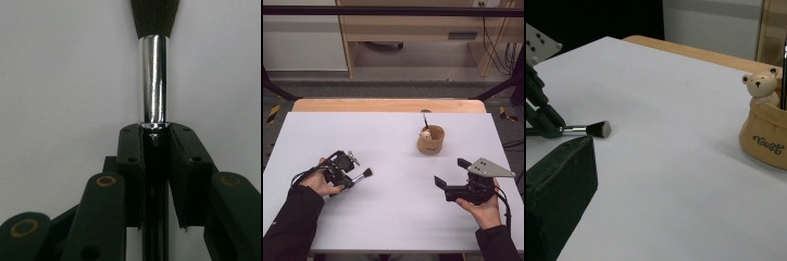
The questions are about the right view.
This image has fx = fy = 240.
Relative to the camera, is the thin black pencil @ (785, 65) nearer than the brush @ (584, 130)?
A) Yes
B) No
A
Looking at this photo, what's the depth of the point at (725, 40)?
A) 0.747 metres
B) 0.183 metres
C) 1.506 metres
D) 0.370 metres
C
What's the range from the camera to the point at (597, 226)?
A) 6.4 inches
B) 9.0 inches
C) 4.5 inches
B
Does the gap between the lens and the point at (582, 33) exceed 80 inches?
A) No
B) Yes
A
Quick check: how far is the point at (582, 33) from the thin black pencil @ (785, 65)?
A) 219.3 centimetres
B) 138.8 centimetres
B
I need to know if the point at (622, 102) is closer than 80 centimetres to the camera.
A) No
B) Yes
B
